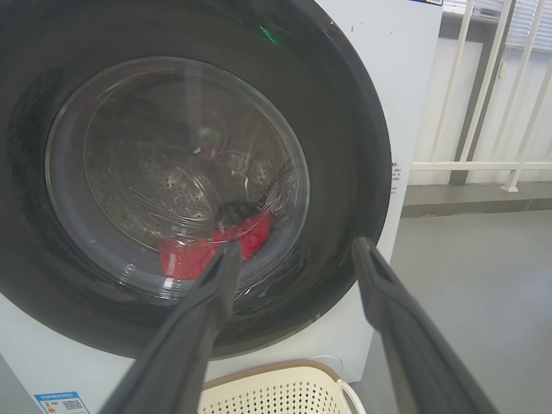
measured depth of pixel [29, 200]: 32.4 centimeters.
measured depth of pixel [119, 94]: 32.6 centimeters.
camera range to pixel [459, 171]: 163.3 centimeters.
